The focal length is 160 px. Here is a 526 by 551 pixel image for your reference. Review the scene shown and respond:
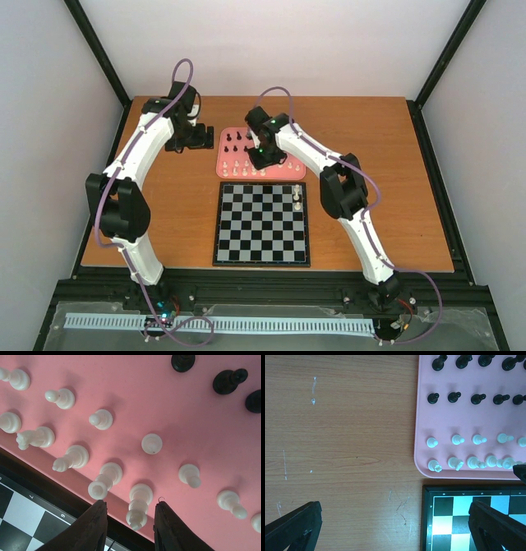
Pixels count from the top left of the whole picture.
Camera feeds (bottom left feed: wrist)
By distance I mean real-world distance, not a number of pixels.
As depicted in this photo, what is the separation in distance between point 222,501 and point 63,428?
5.52 inches

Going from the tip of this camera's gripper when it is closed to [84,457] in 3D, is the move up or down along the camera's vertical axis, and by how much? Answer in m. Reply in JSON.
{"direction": "up", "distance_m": 0.030}

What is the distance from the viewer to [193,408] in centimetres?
11.7

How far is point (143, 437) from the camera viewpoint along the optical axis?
0.122m

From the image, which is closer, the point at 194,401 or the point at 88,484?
the point at 194,401

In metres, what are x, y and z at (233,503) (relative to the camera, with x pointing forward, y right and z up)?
(0.115, 0.074, -0.037)

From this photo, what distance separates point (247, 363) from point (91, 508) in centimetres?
13.4

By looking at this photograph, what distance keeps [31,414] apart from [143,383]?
3.83 inches

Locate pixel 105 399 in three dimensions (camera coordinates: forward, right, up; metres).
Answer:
(0.124, -0.020, 0.041)

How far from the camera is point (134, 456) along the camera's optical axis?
0.425 feet

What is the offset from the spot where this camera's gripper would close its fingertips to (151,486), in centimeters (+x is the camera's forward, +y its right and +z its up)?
(3.7, 1.6, 0.6)

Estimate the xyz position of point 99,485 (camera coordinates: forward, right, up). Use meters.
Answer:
(0.098, -0.019, -0.020)

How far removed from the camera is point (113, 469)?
0.127 metres

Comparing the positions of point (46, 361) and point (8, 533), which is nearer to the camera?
point (46, 361)

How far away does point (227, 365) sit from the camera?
0.355 feet

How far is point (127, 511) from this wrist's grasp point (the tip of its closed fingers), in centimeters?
4.3

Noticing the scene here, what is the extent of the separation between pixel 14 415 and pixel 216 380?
6.30 inches

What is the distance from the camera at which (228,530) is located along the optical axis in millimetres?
132

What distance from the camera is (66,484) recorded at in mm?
131

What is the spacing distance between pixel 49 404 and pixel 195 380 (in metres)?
0.115

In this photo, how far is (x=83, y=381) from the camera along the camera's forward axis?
4.85 inches

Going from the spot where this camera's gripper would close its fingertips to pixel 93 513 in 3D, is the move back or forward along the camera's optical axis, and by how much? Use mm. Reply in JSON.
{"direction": "back", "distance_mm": 25}

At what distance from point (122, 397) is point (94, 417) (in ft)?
0.101

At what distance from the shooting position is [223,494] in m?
0.123

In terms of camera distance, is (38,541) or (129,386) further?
(38,541)
